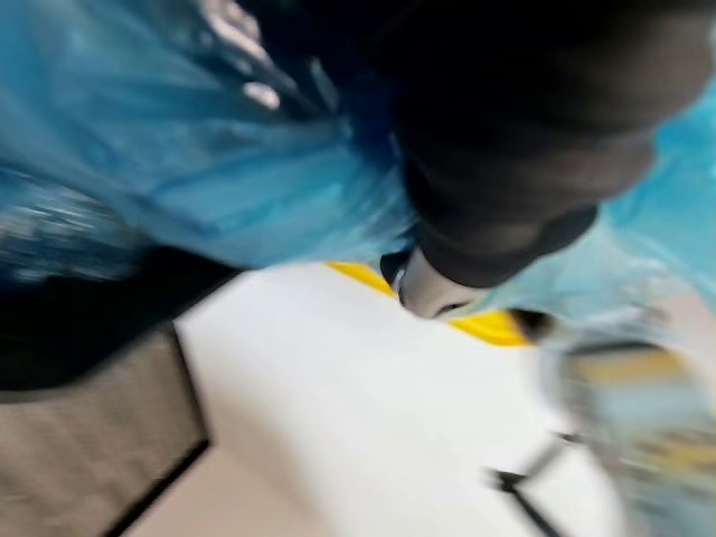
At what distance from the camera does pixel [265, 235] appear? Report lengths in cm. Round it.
10 cm

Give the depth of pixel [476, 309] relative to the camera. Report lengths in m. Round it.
0.11 m

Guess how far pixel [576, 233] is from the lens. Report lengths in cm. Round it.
7 cm

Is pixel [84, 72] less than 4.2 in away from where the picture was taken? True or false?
true

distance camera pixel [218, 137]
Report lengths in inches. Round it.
3 in

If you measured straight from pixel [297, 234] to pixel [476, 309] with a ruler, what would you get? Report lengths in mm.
63 mm

